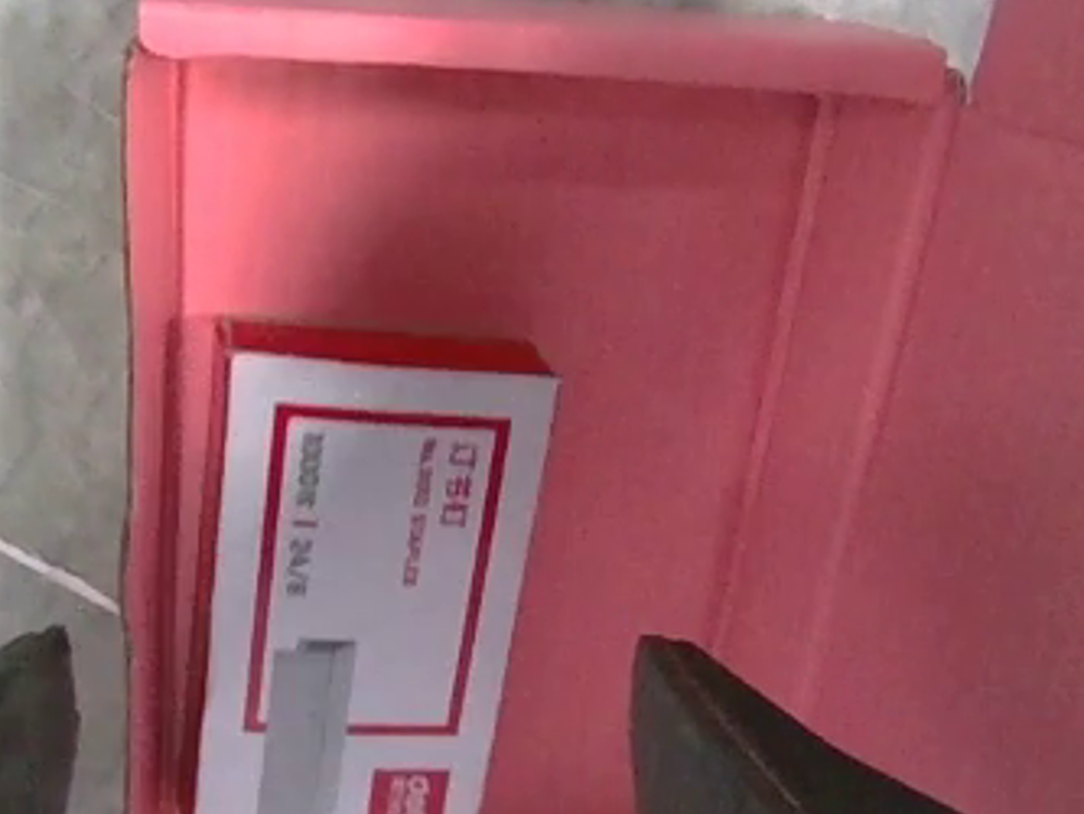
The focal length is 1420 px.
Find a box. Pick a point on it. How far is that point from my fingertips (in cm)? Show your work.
Where the fingertips would meet: at (351, 672), depth ≈ 14.9 cm
Box: at (385, 428), depth ≈ 15.8 cm
Forward = object depth − fingertip depth = 15.8 − 14.9 = 0.9 cm
Right of the fingertips ≈ 0.3 cm
Down from the fingertips ≈ -2.6 cm
Distance = √(forward² + right² + down²) = √(0.9² + 0.3² + (-2.6)²) = 2.8 cm
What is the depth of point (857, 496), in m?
0.16
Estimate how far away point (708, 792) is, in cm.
11.2
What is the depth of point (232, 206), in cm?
16.1
